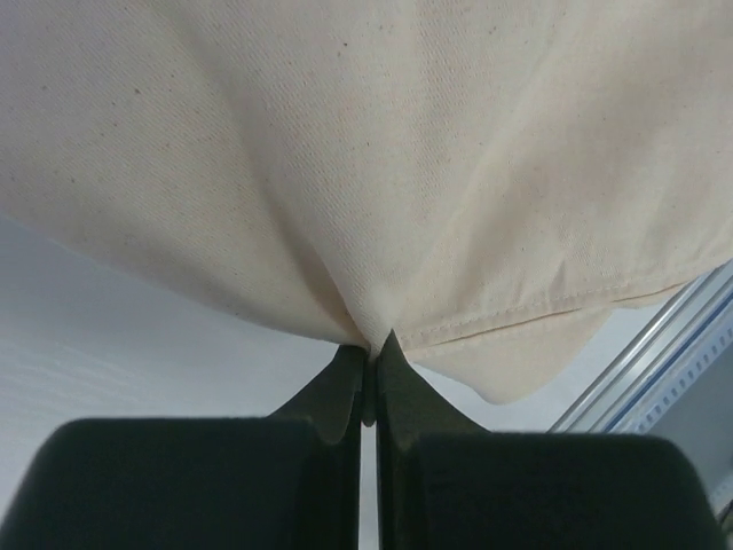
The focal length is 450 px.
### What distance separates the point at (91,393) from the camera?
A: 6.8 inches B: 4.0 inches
A

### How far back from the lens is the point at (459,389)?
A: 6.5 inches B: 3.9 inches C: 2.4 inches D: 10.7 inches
D

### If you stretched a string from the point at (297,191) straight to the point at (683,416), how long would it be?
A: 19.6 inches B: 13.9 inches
A

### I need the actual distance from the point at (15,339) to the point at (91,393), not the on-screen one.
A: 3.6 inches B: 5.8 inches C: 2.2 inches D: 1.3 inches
D

